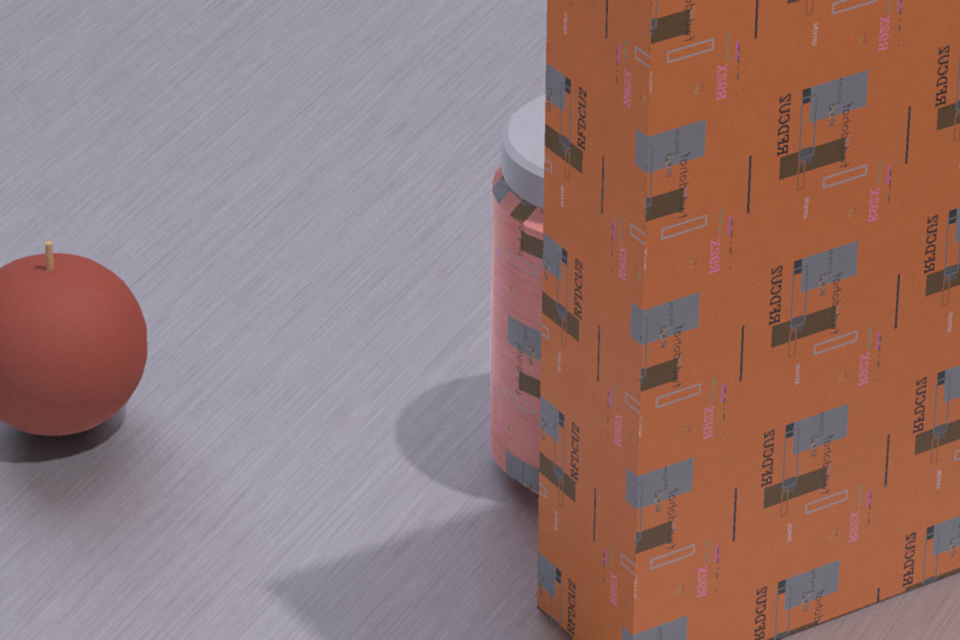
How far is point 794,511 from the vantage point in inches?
54.59

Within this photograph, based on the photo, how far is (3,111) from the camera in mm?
1705

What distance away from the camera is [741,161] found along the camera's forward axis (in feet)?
4.29

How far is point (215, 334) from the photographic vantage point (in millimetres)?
1566

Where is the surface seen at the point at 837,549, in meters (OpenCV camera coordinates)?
(0.113, 0.072, 1.405)

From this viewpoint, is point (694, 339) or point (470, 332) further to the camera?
point (470, 332)

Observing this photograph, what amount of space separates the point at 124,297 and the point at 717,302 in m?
0.25

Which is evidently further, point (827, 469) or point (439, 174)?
point (439, 174)

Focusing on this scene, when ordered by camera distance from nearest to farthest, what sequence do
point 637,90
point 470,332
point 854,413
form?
point 637,90 → point 854,413 → point 470,332

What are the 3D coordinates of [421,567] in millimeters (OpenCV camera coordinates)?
(-19, 80, 1443)

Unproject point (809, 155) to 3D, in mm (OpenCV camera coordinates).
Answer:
(97, -49, 1320)

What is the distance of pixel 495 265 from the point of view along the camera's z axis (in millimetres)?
1450

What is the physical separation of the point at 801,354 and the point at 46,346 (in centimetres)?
26.7

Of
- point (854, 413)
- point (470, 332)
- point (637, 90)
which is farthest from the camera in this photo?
point (470, 332)

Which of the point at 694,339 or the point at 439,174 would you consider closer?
the point at 694,339

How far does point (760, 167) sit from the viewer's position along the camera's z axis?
4.303 ft

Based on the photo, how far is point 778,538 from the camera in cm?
138.8

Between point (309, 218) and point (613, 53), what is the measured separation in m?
0.37

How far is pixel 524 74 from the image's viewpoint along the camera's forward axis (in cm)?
173.4

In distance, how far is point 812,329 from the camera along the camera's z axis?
1.35 metres

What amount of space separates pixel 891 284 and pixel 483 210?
1.004 feet

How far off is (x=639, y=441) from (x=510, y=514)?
0.14m

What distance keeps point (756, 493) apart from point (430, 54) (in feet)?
1.38
